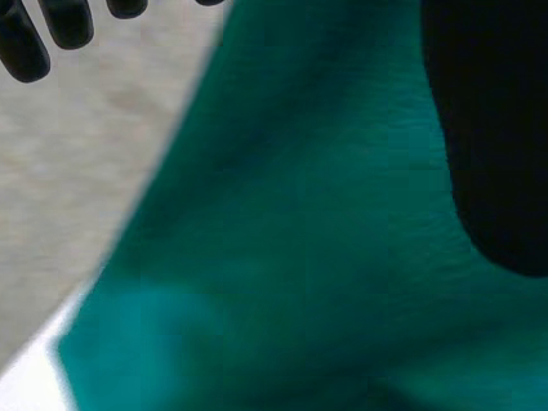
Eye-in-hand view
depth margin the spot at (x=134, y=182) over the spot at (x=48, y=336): 7.6 cm.
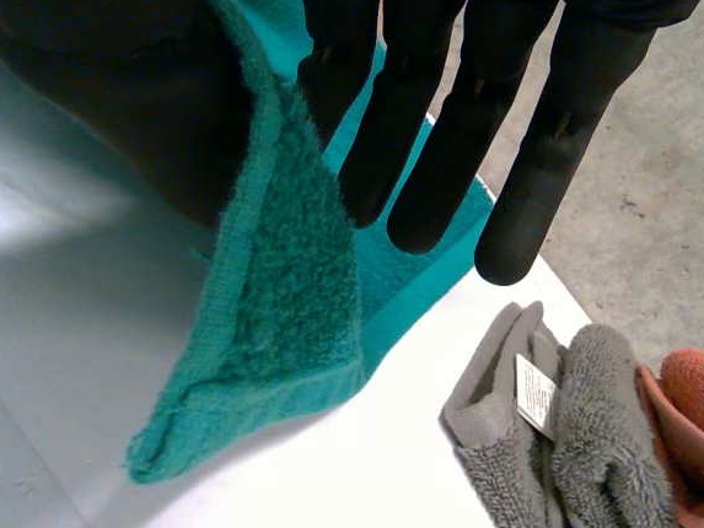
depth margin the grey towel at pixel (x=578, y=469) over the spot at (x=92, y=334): 6.3 cm.
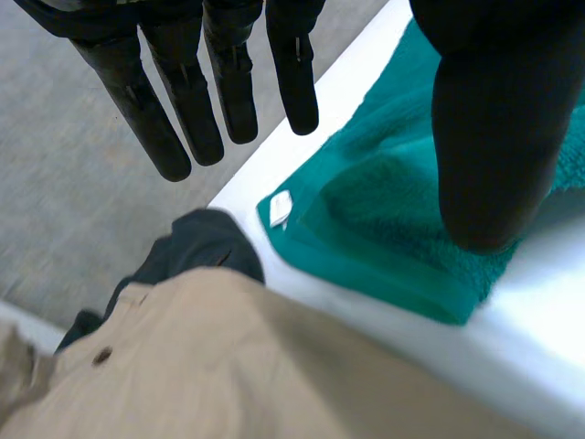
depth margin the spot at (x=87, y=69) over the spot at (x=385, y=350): 30.7 cm.
